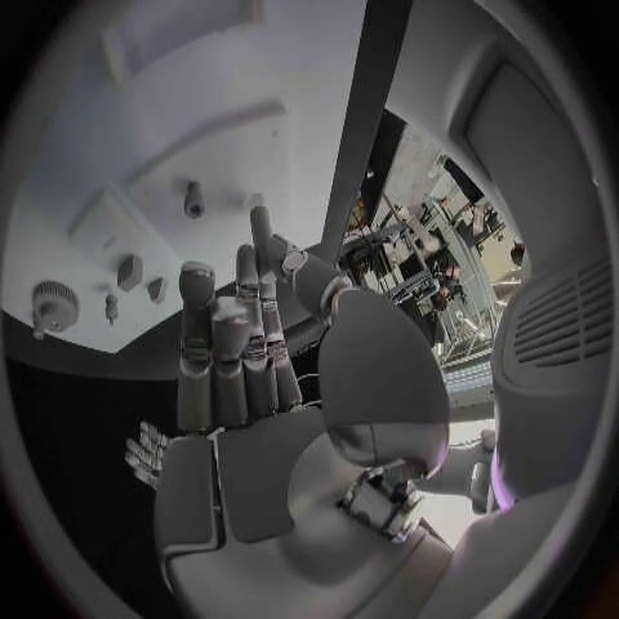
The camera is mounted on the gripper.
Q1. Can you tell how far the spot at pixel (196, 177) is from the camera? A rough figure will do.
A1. Around 0.09 m.

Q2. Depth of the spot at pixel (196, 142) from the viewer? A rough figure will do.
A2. Around 0.08 m.

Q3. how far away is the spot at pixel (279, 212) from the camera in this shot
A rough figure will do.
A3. Around 0.16 m.

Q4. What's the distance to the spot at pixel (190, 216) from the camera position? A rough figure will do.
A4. Around 0.09 m.

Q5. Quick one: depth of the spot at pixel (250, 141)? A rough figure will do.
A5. Around 0.09 m.

